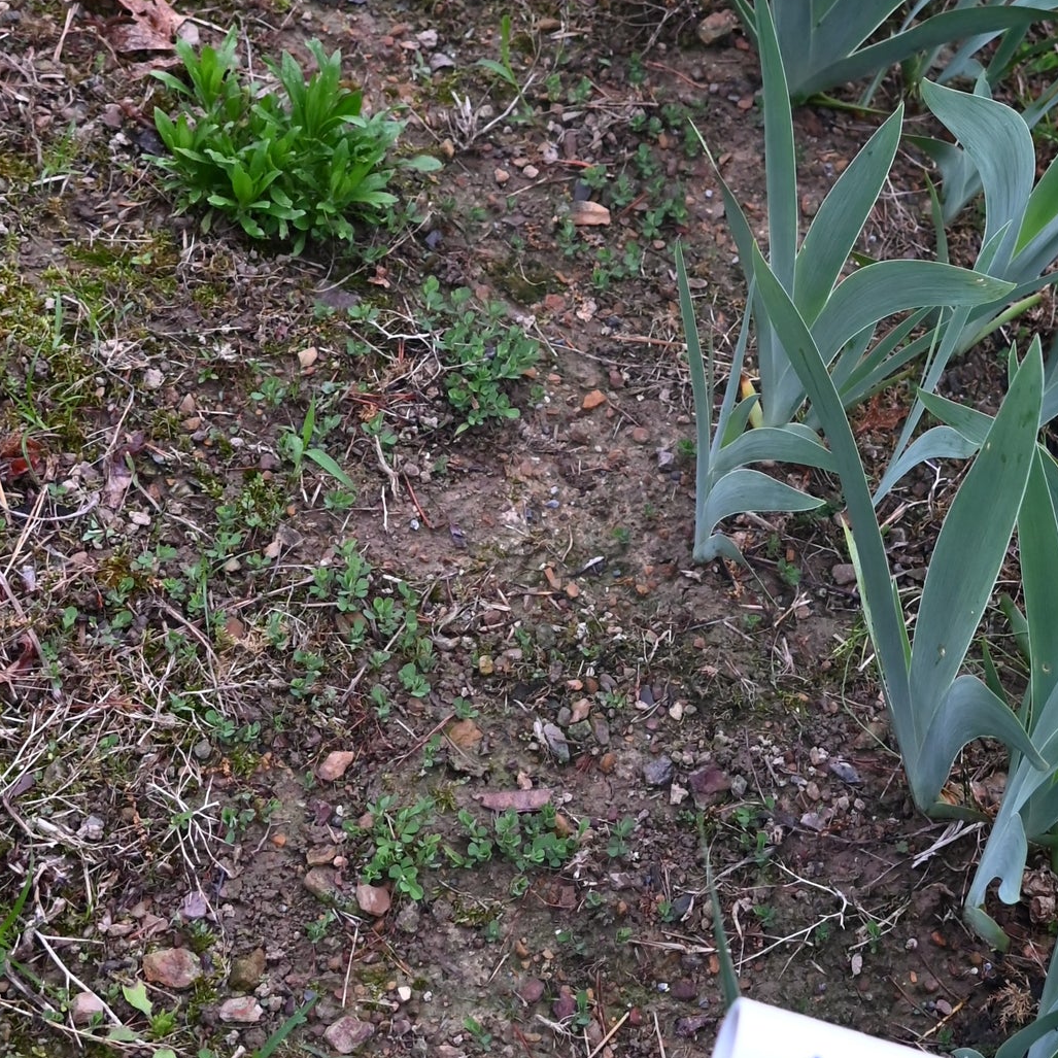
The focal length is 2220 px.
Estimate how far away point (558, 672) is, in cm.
111.1
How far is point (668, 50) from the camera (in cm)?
134.7
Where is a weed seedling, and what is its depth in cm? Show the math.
Pixel: (280, 150)
Endpoints: (160, 111), (433, 168)
Apparent span = sqrt((433 - 160)**2 + (168 - 111)**2) = 279 px
Physical span ~ 14.8 cm
Depth = focal length * physical span / apparent span = 2220 * 14.8 / 279 = 117.8 cm
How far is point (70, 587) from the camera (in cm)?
105.8
